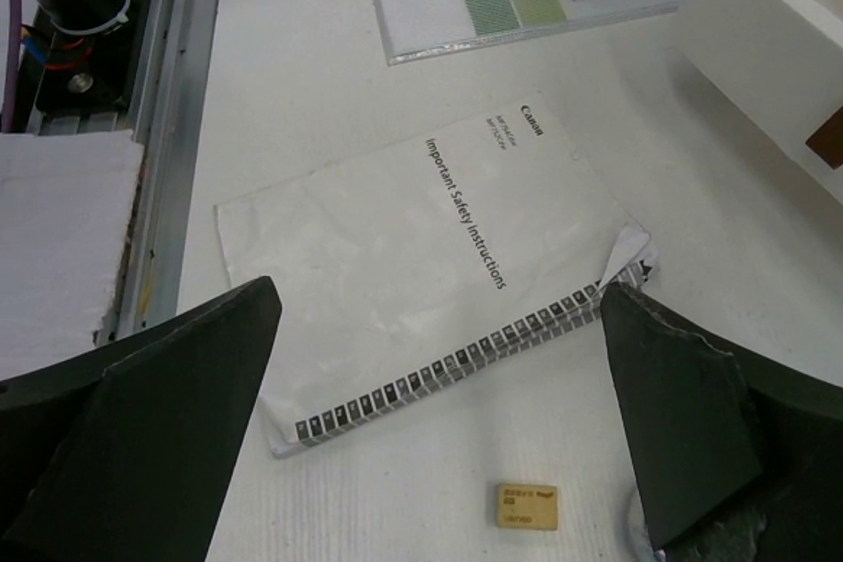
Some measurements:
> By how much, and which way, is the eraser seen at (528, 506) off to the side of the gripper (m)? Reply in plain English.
The TCP must translate sideways to align with the eraser seen at (528, 506), by 0.042m right.
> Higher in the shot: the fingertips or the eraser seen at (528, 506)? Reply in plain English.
In the shot, the fingertips appear higher than the eraser seen at (528, 506).
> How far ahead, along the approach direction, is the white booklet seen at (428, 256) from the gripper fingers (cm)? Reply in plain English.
The remaining forward travel before the fingers are even with the white booklet seen at (428, 256) is 14.3cm.
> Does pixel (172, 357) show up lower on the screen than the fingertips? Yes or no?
Yes.
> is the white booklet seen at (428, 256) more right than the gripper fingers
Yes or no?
No.
